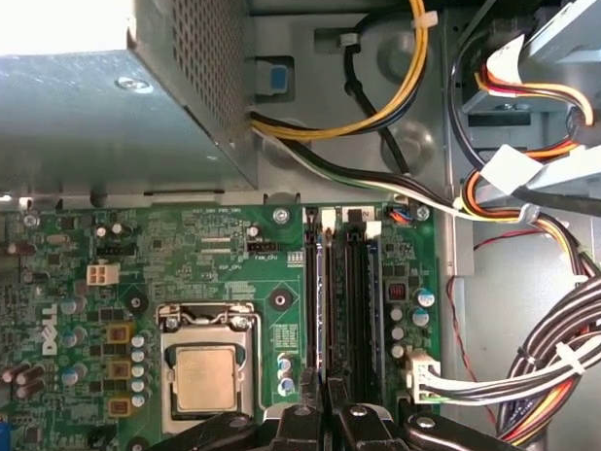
Q: Depth difference? the spot at pixel (465, 416) vs. the grey power supply box at pixel (107, 112). In centimetres, please.
A: 11.7cm.
Q: How far away does the spot at pixel (575, 346) sit from the point where this was shot? In centimetres, please.
A: 14.2cm.
Q: What's the distance to the spot at pixel (284, 310) from the camera position? In centimetres, please.
A: 19.8cm.
Q: Camera distance of the green motherboard at pixel (224, 259)? In centimetres, please.
A: 20.0cm.
Q: From where this photo was taken, how far away is the square processor at pixel (205, 377)? In centimetres, please.
A: 19.1cm.
